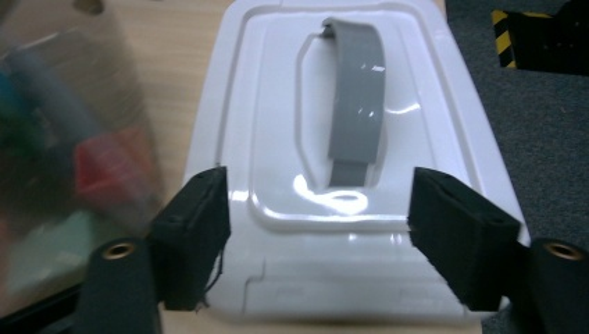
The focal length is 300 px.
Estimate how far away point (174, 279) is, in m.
0.069
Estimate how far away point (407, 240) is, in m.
0.142
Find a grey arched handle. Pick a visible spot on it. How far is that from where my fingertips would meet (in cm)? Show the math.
Where the fingertips would meet: pixel (317, 184), depth ≈ 11.2 cm
Grey arched handle: pixel (359, 106), depth ≈ 14.5 cm
Forward = object depth - fingertip depth = 14.5 - 11.2 = 3.3 cm
Right of the fingertips ≈ 2.3 cm
Down from the fingertips ≈ -3.5 cm
Distance = sqrt(forward^2 + right^2 + down^2) = sqrt(3.3^2 + 2.3^2 + (-3.5)^2) = 5.3 cm
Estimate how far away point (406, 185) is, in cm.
15.7
